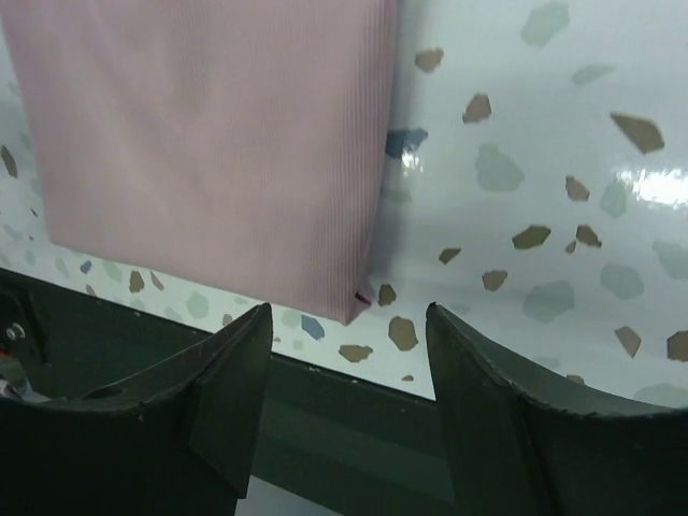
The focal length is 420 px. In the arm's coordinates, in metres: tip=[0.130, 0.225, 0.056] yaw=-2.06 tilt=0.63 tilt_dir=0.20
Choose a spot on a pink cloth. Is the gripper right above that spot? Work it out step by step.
Pink cloth: at (209, 131)
Going straight down, the gripper lands at: (393, 267)
Offset right in the picture: about -0.087 m
Offset up in the picture: about 0.055 m
Picture right, in the arm's axes = (cos(yaw), sin(yaw)) = (cos(-2.06), sin(-2.06)) = (-0.470, -0.883)
Picture up, in the arm's axes = (-sin(yaw), cos(yaw)) = (0.883, -0.470)
Move = offset right * picture right + offset up * picture up = -0.087 * (-0.470, -0.883) + 0.055 * (0.883, -0.470) = (0.089, 0.051) m
Goal = tip + move = (0.130, 0.225) + (0.089, 0.051) = (0.219, 0.276) m
Length of the move = sqrt(0.089^2 + 0.051^2) = 0.103 m
Lined up (within 0.02 m)? 0.103 >= 0.02, so no
